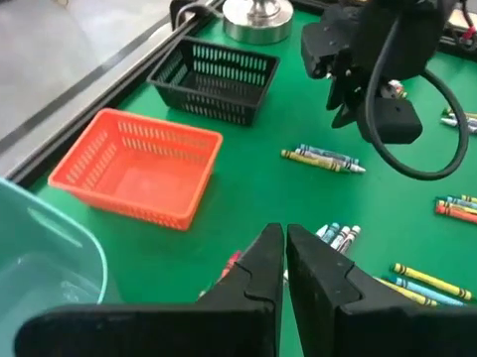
Q: If the gripper must avoid moving toward the grey-blue crayon at (x=316, y=150), should it shift left or right in the camera image?
A: Left.
Q: Reading this photo left to right like a line of text, which comes first, the orange crayon at (x=457, y=213) or the grey-blue crayon at (x=316, y=150)?
A: The grey-blue crayon.
Q: Hit the orange tray at (x=135, y=168) sideways toward the nearest side edge of the frame. Which way is that, right or left?
A: Left.
Q: To move the orange crayon at (x=457, y=213) closer to the middle of the picture, which way would it have to go, left or right?
A: Left.
